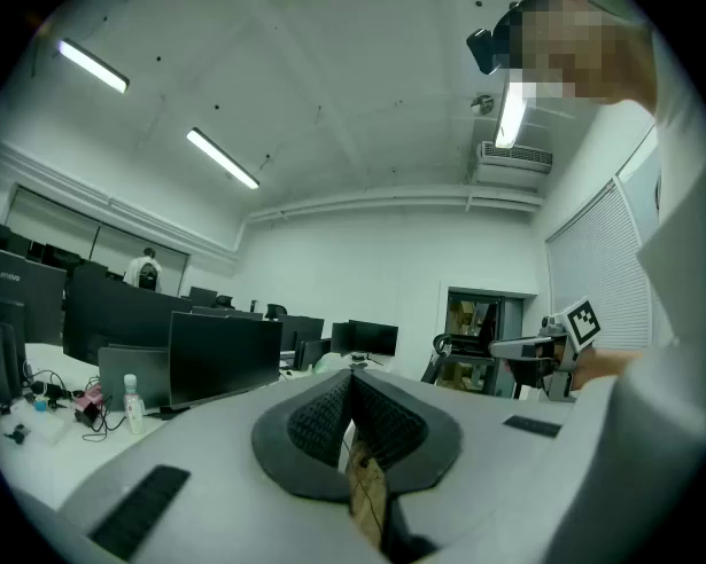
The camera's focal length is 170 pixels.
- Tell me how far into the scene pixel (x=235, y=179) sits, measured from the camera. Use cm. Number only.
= 266.8
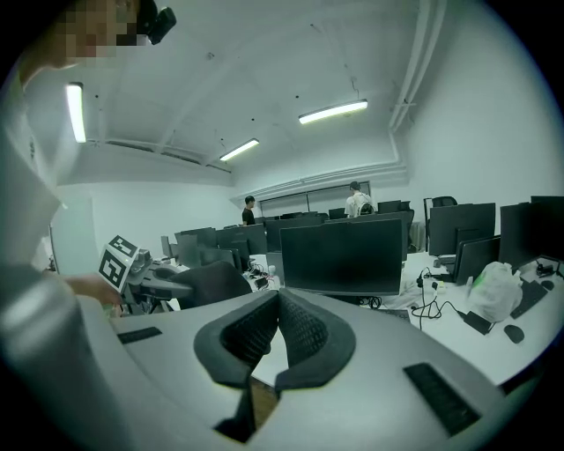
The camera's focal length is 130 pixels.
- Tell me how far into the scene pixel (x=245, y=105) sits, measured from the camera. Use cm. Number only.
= 205.9
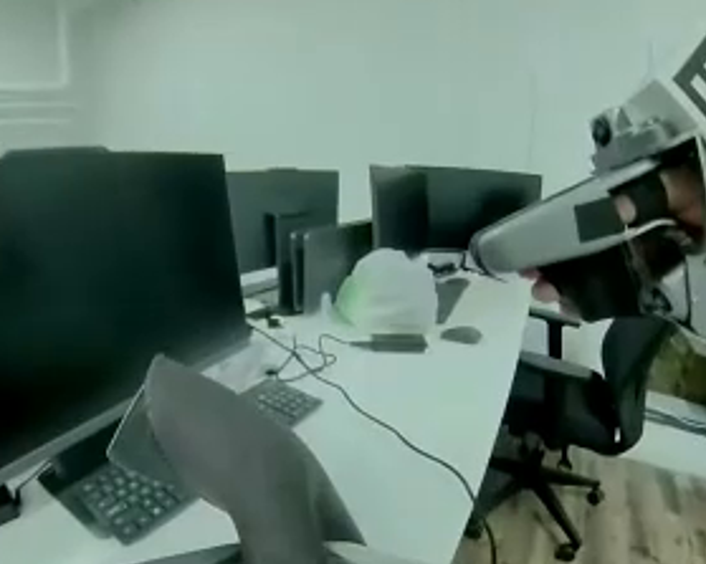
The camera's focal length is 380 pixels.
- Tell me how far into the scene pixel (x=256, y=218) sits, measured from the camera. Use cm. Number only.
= 120.3
